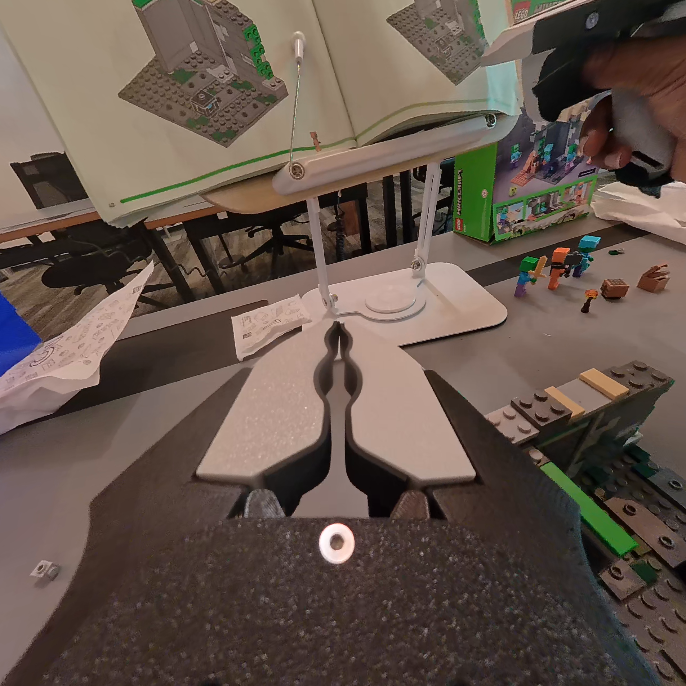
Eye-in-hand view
A string stretched from pixel (411, 331) to pixel (210, 227) would measure 147.6 centimetres.
Measured from the camera, pixel (384, 264) is 46.3 centimetres away.
In this photo, of pixel (210, 227) and pixel (184, 411), the more distant one is pixel (210, 227).
The range from the camera to pixel (645, 533) is 15.0 centimetres.
